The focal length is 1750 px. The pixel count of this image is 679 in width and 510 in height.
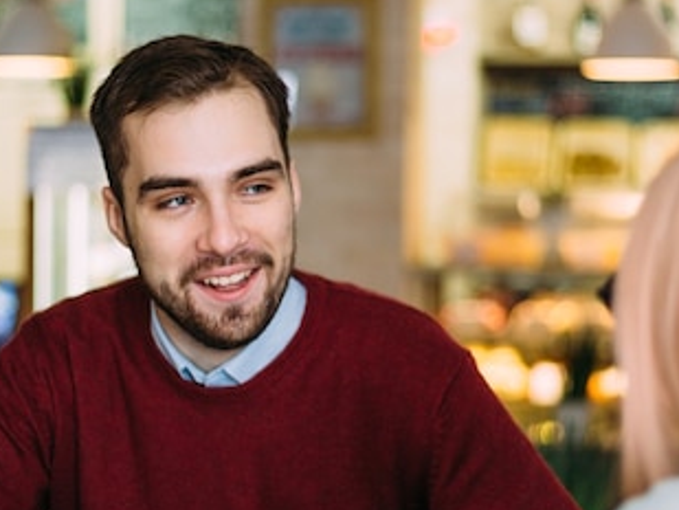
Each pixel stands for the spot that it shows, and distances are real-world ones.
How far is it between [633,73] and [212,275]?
191 inches

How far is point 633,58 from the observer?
639 cm

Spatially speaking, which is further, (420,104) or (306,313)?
(420,104)

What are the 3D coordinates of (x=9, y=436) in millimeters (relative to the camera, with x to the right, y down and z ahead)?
(-399, 220, 2116)

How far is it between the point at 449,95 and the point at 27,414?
274 inches

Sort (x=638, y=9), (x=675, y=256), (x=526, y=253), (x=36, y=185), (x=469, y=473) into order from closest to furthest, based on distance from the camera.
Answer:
1. (x=675, y=256)
2. (x=469, y=473)
3. (x=36, y=185)
4. (x=638, y=9)
5. (x=526, y=253)

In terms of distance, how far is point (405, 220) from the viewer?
693 centimetres

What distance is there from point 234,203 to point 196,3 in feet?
20.9

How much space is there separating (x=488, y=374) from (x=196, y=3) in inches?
92.2

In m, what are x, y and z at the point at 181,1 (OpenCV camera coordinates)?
(-0.75, -1.20, 8.33)

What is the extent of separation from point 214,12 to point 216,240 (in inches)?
251

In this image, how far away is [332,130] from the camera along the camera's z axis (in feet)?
22.7

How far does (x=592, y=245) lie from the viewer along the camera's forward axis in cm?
797

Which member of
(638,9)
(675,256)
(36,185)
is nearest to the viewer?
(675,256)

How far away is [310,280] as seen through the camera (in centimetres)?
224

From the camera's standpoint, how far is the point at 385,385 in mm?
2113

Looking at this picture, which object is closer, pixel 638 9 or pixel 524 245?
pixel 638 9

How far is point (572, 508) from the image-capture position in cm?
203

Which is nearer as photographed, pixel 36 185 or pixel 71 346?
pixel 71 346

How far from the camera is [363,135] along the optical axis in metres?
6.93

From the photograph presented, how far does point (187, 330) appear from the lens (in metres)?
2.09

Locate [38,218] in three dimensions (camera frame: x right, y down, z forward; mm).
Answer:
(-941, -113, 5483)

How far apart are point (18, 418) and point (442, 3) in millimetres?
6895
